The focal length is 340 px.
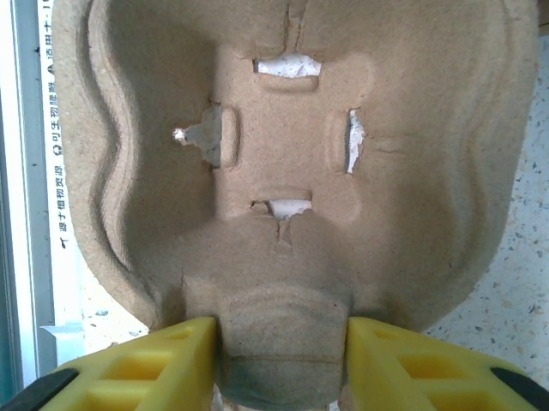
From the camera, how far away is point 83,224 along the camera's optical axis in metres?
0.078

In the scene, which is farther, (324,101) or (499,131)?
(324,101)

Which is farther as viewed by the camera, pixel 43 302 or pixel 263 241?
pixel 43 302

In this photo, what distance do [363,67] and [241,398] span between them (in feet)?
0.325

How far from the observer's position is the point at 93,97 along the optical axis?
71mm

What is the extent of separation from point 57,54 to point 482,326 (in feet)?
0.529

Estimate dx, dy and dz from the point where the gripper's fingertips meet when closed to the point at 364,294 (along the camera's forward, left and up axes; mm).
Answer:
(-2, -23, 11)

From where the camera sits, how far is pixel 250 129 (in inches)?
4.43

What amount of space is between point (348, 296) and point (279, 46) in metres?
0.076

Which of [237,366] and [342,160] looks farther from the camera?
[342,160]

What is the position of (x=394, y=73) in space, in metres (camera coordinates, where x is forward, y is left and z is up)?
(0.090, -0.032, 0.037)

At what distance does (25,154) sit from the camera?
0.414 feet

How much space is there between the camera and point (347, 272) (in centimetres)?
9.5

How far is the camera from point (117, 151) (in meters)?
0.076

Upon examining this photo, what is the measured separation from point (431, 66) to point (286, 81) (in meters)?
0.045

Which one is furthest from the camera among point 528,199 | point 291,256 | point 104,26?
point 528,199

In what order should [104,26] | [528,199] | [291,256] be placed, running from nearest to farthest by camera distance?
[104,26], [291,256], [528,199]

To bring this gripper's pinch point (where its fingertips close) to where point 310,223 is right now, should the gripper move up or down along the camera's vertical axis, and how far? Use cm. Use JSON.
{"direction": "up", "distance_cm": 3.0}

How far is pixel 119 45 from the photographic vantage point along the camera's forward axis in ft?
0.241

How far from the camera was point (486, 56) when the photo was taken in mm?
70

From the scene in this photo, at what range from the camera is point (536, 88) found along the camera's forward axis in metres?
0.114

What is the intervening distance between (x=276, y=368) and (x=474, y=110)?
77mm

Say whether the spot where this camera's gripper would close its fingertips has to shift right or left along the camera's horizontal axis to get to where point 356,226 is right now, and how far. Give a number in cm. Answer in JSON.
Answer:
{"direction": "right", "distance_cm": 2.4}

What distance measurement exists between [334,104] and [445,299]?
6.7 cm

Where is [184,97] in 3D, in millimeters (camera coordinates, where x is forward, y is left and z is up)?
(96, 26, 32)

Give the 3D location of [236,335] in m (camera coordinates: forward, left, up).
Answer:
(0.084, 0.010, -0.032)

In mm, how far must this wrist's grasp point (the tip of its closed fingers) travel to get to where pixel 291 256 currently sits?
21
